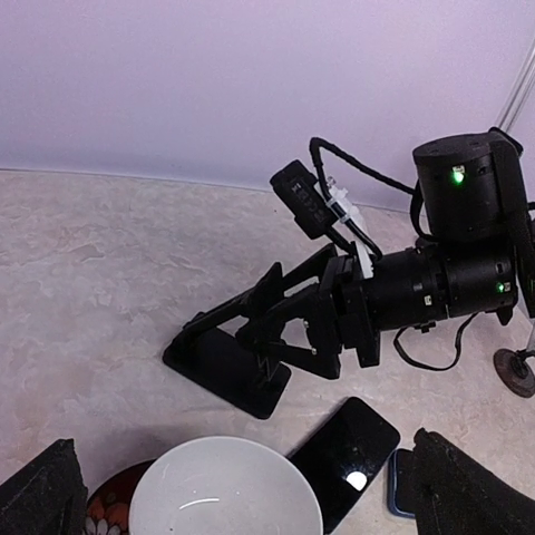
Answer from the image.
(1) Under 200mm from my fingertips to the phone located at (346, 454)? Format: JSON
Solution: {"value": false}
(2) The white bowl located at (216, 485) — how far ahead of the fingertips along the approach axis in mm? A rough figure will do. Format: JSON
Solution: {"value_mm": 89}
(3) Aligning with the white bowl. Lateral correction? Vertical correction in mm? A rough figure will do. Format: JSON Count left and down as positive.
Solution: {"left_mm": 18, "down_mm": 152}
